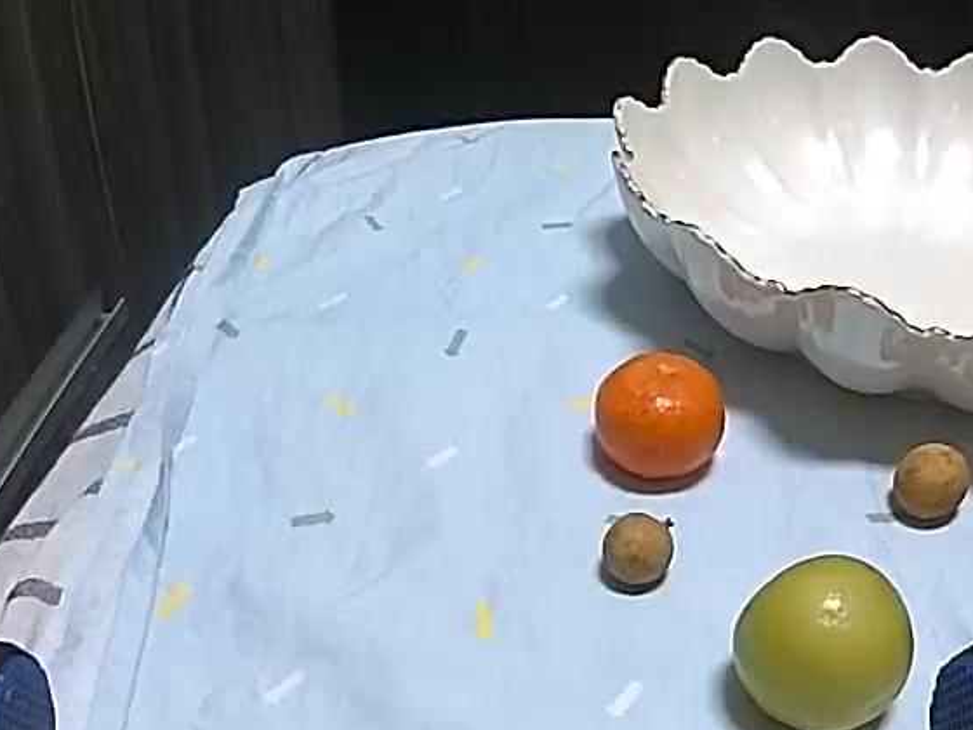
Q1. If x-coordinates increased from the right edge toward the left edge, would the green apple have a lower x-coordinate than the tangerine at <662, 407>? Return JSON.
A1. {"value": "yes"}

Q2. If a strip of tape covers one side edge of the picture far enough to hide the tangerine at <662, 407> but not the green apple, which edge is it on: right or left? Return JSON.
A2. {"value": "left"}

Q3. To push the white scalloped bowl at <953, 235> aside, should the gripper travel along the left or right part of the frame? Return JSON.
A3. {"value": "right"}

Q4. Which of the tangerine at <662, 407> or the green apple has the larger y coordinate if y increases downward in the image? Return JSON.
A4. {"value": "the green apple"}

